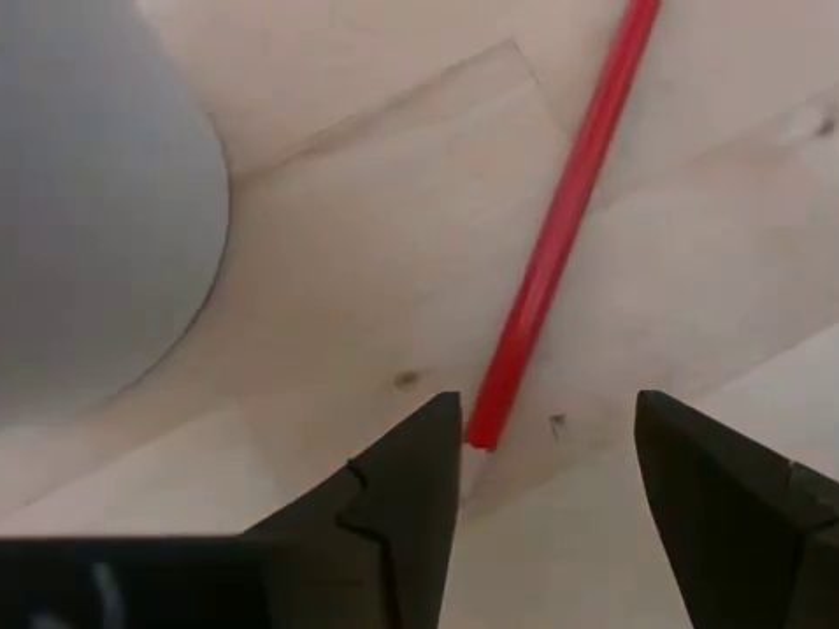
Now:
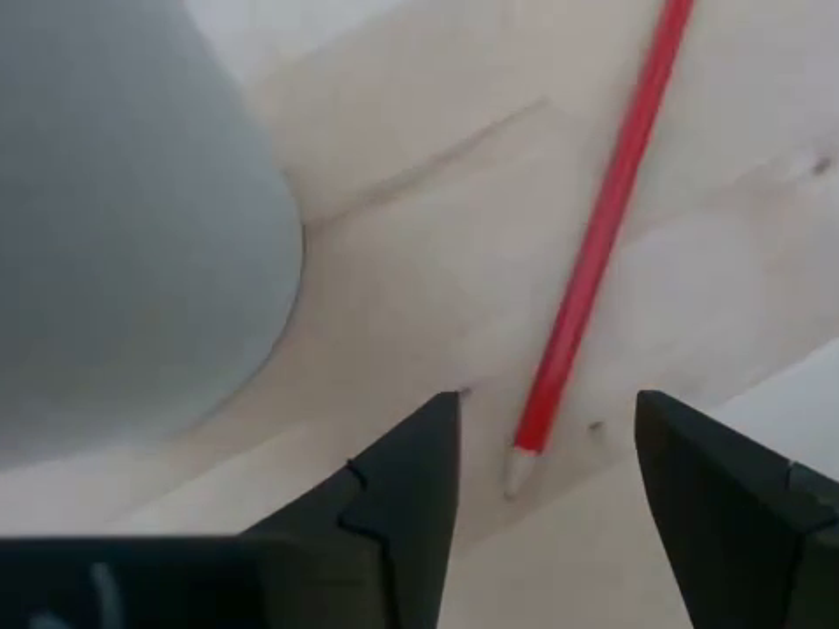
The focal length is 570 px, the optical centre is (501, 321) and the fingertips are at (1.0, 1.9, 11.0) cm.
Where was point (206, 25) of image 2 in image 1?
out of view
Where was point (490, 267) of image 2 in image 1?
[445, 234]
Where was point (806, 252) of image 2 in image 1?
[805, 226]
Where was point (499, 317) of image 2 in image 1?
[454, 290]
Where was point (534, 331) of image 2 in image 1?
[492, 309]
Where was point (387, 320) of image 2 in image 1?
[325, 292]
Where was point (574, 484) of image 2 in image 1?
[535, 483]
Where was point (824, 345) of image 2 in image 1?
[821, 330]
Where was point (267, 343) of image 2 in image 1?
[185, 313]
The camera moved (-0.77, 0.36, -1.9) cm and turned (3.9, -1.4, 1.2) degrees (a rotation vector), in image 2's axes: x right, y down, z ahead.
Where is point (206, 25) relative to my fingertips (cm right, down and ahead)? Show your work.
Same point in image 1: out of view, so can't triangulate
Depth ≈ 17.7 cm
Right of the camera ≈ -9.3 cm
Down from the camera ≈ -9.3 cm
Offset = (right, down, depth) - fingertips = (-9.3, -9.3, 17.7) - (1.0, 1.9, 11.0) = (-10.3, -11.2, 6.7) cm
Would closing now pinch that exact spot? no
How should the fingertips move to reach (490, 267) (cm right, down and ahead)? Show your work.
Same point in image 1: (445, 234)
Lens distortion: small
Without the rotation = (445, 234) rotated by (-3.9, 1.4, -1.2) degrees = (458, 275)
Disparity in x = 458 - 490 = -32 px
Pixels from centre = 458 - 501 = -43 px
Depth = (focal length × move right - pixels from centre × move ahead) / disparity = (570 × (-0.77) - (-43) × (-1.9)) / (-32) = (-438.9 - 81.7) / (-32) = -520.6 / (-32) = 16.3 cm
Right of the camera = (x - centre x) × depth / focal length = (490 - 501) × 16.3 / 570 = -0.3 cm
Down from the camera = (y - centre y) × depth / focal length = (267 - 321) × 16.3 / 570 = -1.5 cm
Offset = (right, down, depth) - fingertips = (-0.3, -1.5, 16.3) - (1.0, 1.9, 11.0) = (-1.3, -3.4, 5.3) cm
Would closing now pinch that exact spot? no
